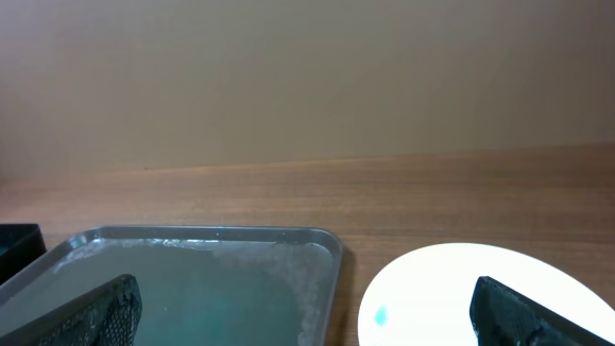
Operator: The point at 131,321 closer than the point at 534,221? True or false?
Robot: true
Operator: Compared with the point at 522,80, is the point at 533,296 closer to the camera? True or false?
Robot: true
Operator: Find the depth of the point at 48,96.
Robot: Along the camera's viewing axis, the point at 48,96 is 698 mm out.
Operator: Could you check which is nearer to the camera, the point at 151,232 or the point at 600,332?
Robot: Of the point at 151,232 and the point at 600,332, the one in front from the camera's view is the point at 600,332.
